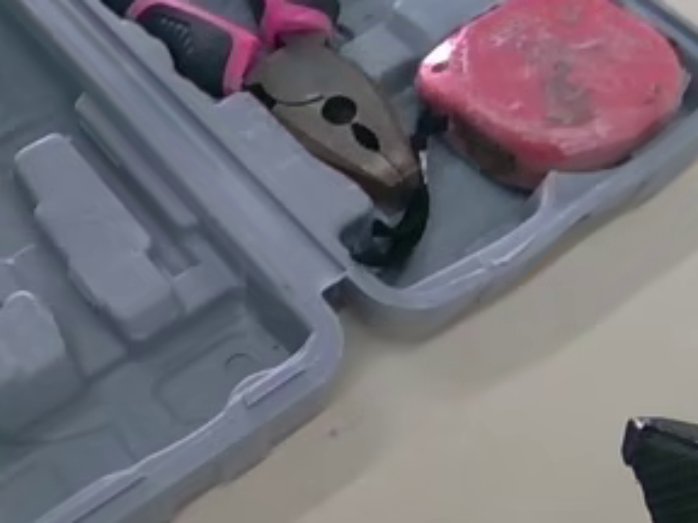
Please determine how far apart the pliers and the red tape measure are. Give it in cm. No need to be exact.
The distance of the pliers from the red tape measure is about 5 cm.

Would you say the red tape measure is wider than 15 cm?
No

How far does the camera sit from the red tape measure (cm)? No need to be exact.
The camera is separated from the red tape measure by 24 cm.

